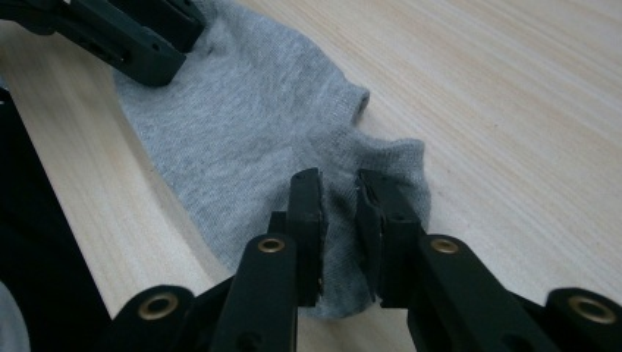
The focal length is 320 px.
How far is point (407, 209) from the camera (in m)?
0.08
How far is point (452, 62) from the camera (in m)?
0.15
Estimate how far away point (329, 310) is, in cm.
9.1
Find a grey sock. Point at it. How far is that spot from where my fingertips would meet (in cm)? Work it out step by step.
Where the fingertips would meet: at (335, 194), depth ≈ 11.2 cm
Grey sock: at (247, 122), depth ≈ 13.1 cm
Forward = object depth - fingertip depth = 13.1 - 11.2 = 1.9 cm
Right of the fingertips ≈ -3.5 cm
Down from the fingertips ≈ -2.8 cm
Total distance = √(forward² + right² + down²) = √(1.9² + (-3.5)² + (-2.8)²) = 4.9 cm
